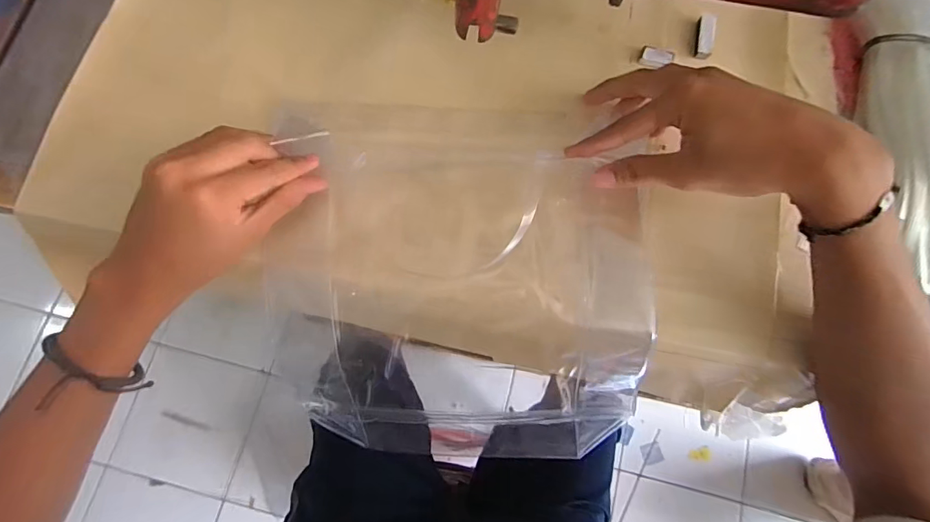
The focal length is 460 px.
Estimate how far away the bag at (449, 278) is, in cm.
36.1
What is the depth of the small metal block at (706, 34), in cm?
37.0
